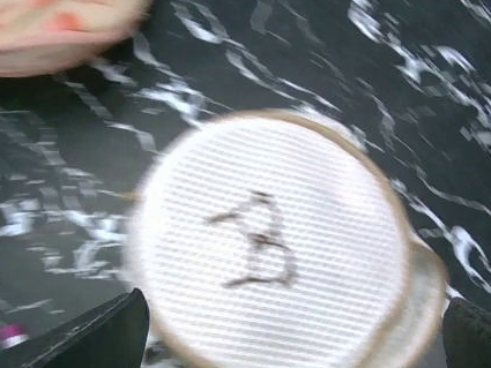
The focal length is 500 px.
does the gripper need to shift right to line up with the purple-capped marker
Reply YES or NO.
NO
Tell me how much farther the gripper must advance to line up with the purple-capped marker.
6.4 centimetres
